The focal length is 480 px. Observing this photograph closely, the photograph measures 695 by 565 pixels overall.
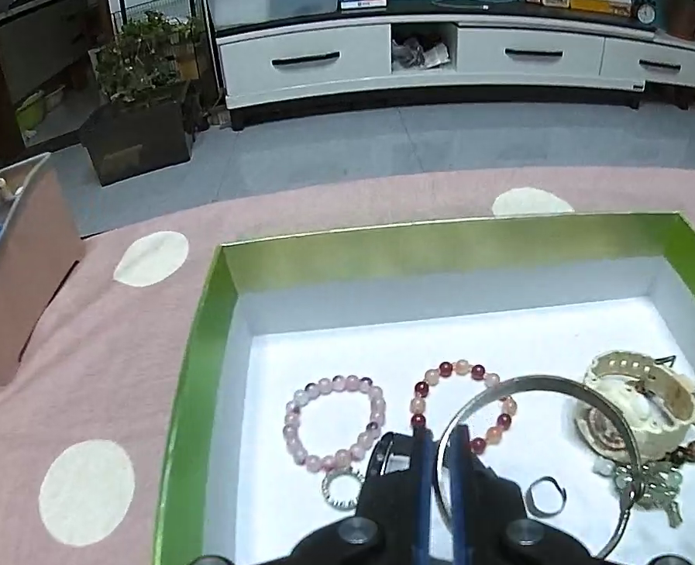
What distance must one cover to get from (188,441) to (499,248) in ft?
0.620

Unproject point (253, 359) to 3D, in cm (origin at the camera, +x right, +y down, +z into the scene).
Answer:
(-5.8, 4.5, 28.3)

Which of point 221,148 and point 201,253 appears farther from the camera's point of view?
point 221,148

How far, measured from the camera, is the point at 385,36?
1.510m

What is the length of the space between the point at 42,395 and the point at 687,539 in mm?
404

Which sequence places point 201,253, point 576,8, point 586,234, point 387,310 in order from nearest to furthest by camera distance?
point 586,234 < point 387,310 < point 201,253 < point 576,8

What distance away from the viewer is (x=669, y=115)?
1.675 m

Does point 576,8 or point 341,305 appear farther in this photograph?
point 576,8

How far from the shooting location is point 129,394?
0.277m

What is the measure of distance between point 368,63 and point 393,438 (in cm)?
161.0

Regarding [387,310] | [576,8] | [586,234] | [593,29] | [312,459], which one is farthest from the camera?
[576,8]

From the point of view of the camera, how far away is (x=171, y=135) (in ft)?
4.968

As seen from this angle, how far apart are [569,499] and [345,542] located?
6.57 inches

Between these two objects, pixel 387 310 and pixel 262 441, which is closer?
pixel 262 441

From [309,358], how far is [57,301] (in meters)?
0.247

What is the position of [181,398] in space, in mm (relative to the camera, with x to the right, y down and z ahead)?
(-68, 45, 180)

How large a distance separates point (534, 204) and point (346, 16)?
137.8cm

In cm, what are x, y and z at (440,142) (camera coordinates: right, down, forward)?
(29.1, -45.9, 149.1)

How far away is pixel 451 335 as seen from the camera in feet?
0.919

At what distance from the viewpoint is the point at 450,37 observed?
1.568 meters

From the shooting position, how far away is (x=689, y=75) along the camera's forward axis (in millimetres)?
1569

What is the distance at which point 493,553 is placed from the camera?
0.232 feet

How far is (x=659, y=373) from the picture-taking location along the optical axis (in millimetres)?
211
